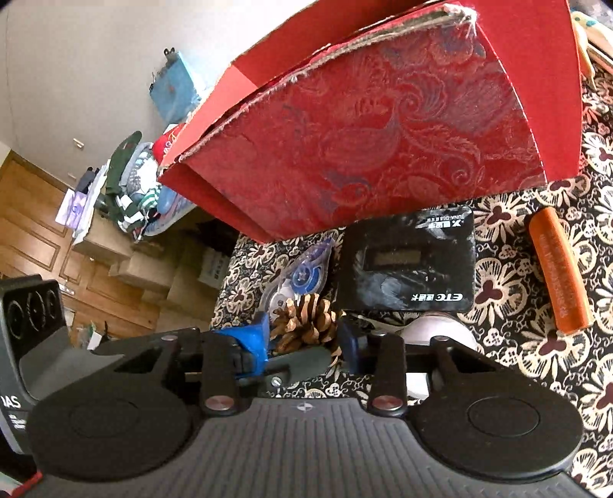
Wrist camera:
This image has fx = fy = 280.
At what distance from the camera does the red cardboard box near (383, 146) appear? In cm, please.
about 13.8cm
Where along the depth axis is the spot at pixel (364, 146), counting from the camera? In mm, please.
about 142mm
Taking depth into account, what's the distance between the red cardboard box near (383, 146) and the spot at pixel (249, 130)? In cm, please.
about 7.3cm
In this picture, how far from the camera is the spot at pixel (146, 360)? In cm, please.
about 7.1cm
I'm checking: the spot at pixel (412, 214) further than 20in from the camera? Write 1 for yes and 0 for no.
0
